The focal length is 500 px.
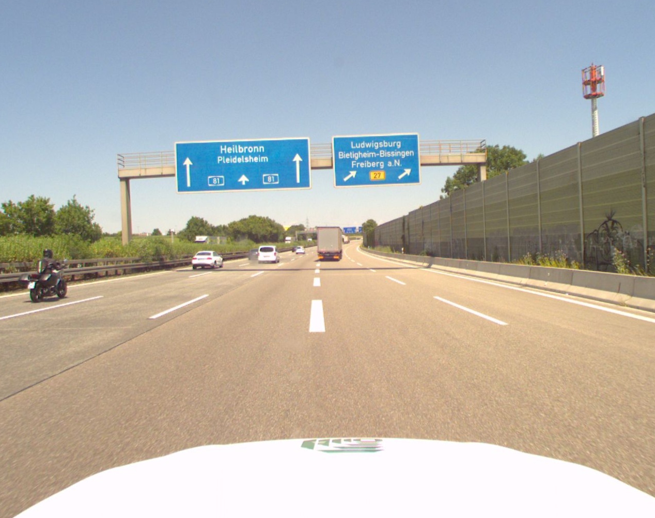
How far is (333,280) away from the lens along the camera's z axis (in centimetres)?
2424

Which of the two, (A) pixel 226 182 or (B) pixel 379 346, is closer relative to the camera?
(B) pixel 379 346

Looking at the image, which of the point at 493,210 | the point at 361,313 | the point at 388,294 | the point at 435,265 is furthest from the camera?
the point at 435,265

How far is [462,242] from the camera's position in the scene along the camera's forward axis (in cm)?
3682

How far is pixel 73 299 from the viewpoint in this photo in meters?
16.3

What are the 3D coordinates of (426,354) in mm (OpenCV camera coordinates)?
(1459, 1367, 7298)

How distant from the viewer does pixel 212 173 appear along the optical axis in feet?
112

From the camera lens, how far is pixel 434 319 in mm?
10865

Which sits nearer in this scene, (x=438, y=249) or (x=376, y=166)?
(x=376, y=166)

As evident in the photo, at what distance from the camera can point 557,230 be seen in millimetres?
21914

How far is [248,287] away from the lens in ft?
67.3

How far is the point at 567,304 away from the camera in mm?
13394

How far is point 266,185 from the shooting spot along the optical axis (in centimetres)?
3430

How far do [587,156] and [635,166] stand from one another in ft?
10.2

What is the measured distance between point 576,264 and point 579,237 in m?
2.85

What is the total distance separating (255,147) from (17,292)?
72.6 feet

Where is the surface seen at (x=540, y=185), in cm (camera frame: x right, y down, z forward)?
(1005, -345, 2339)

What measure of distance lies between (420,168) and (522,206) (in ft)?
32.9

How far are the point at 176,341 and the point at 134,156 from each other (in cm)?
3044

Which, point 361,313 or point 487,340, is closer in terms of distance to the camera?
point 487,340

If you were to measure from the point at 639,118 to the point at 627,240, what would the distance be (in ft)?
12.6

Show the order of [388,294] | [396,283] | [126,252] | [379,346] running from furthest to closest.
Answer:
1. [126,252]
2. [396,283]
3. [388,294]
4. [379,346]

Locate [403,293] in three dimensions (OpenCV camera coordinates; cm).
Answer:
(261, 116, 1709)
